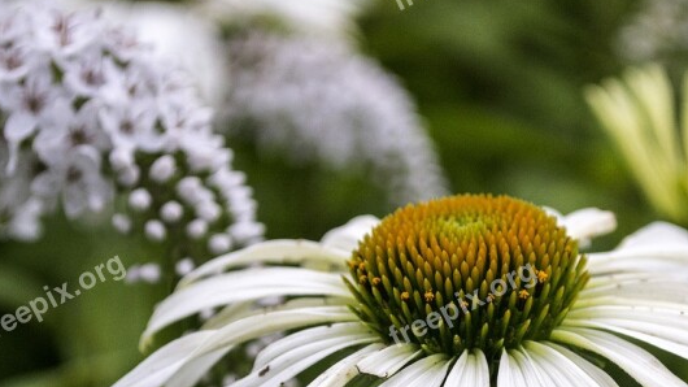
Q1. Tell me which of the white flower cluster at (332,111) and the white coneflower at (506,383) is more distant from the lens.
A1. The white flower cluster

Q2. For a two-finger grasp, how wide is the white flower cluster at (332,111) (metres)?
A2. 0.024 metres

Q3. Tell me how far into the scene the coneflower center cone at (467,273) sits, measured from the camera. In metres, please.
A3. 0.196 metres

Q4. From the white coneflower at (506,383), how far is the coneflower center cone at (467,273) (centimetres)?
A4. 1.9 centimetres

